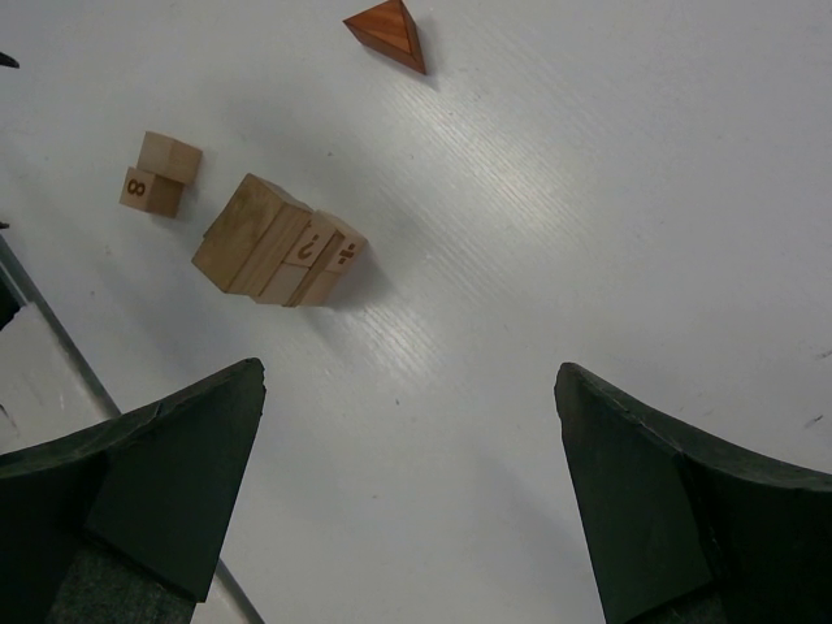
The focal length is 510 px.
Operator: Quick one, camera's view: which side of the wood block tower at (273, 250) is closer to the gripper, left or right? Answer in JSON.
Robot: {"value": "right"}
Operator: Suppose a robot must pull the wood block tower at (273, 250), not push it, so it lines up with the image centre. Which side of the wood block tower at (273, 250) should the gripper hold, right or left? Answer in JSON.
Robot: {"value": "right"}
